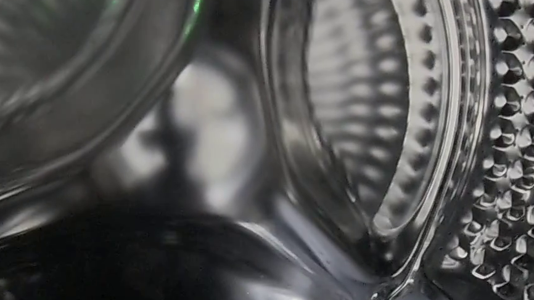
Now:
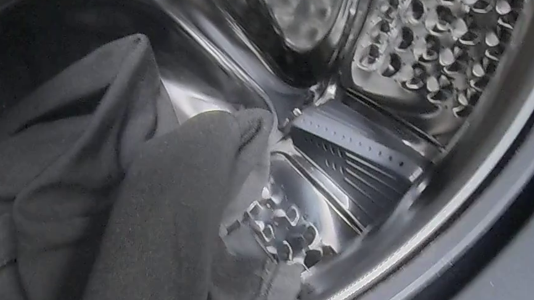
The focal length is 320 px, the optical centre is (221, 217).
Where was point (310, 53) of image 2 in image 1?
[394, 239]
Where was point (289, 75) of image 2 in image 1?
[370, 263]
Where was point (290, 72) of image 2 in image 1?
[371, 259]
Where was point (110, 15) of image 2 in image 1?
[196, 223]
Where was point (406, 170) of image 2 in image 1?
out of view
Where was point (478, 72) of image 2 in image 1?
out of view
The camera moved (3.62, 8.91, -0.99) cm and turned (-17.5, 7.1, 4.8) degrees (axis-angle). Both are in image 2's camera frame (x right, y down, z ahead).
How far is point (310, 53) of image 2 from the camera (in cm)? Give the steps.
In image 1: (394, 239)
Lens distortion: too large to triangulate
Depth ~ 29.9 cm
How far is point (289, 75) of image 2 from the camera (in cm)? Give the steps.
In image 1: (370, 263)
Lens distortion: too large to triangulate
Depth ~ 30.3 cm
